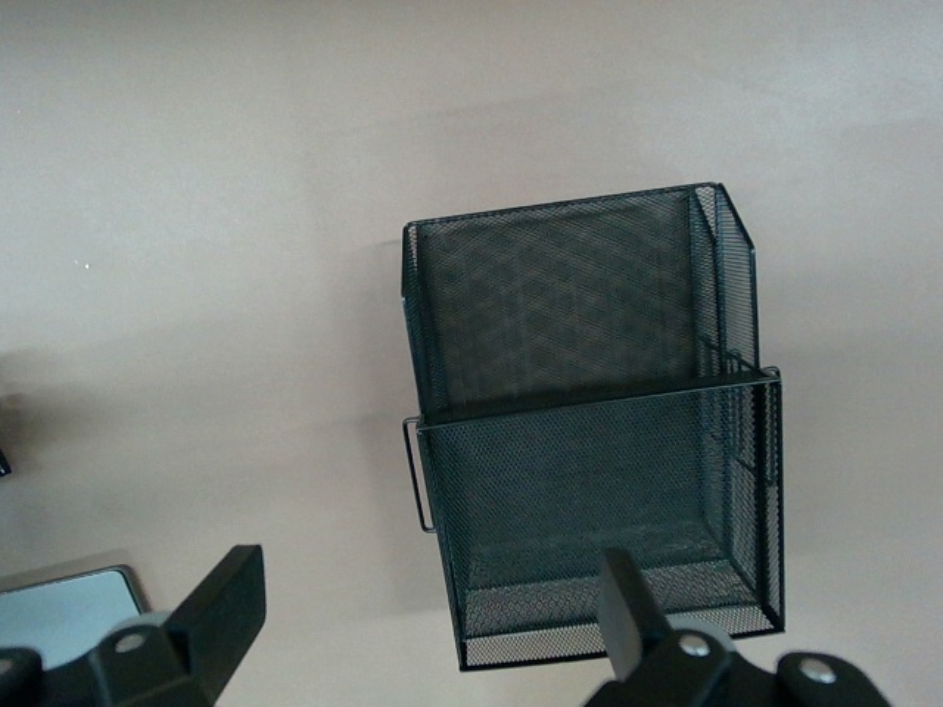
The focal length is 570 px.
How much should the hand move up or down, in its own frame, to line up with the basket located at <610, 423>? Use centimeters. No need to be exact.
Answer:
5 centimeters down.
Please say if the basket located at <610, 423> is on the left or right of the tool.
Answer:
Right.
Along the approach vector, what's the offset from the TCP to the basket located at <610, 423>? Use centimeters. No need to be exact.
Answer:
37 centimeters.
